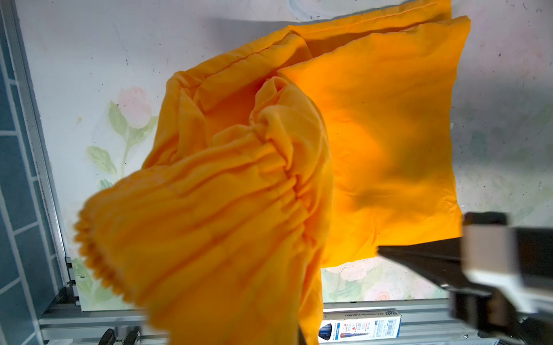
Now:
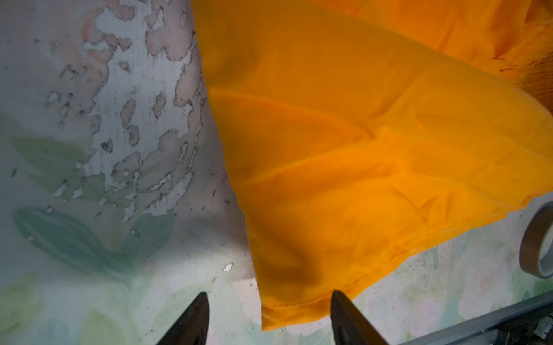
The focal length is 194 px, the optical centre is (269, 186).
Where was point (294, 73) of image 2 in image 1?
[355, 174]
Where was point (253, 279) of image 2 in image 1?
hidden
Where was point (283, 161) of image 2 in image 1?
[348, 206]
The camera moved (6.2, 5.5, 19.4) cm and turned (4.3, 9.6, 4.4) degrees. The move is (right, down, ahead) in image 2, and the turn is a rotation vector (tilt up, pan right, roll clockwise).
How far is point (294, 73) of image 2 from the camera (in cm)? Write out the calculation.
In image 1: (355, 174)
Lens distortion: small, but non-square pixels can throw off triangulation
Estimated depth ≈ 10.4 cm
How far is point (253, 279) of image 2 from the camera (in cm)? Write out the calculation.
In image 1: hidden, so can't triangulate
Estimated depth ≈ 14.7 cm
